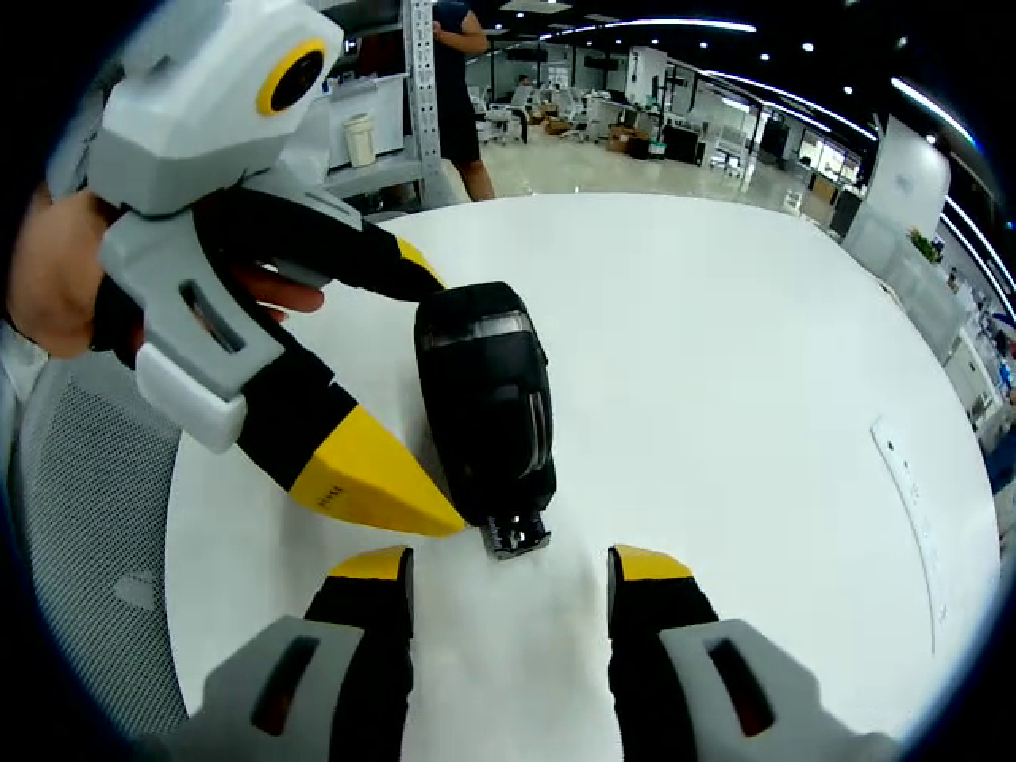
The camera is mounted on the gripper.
What's the z-distance of the tape measure from the camera? A rough figure will do. Don't use digits.
=> Four inches
Does a 3 inches opening suffice to grasp the tape measure across its width? (yes/no)
=> Yes
